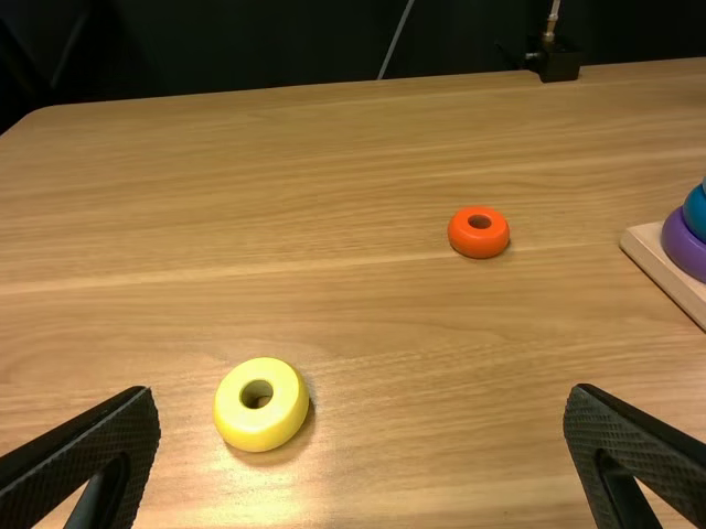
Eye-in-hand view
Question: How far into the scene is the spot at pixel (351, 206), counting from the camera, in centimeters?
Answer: 36.5 centimeters.

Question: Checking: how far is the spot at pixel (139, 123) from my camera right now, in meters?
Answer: 0.513 meters.

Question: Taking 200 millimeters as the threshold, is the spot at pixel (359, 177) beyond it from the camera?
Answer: Yes.

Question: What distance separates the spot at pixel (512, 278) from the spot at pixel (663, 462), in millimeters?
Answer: 241 millimeters.

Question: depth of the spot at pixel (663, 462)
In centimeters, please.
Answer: 6.1 centimeters.

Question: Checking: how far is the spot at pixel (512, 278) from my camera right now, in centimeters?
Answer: 29.3 centimeters.

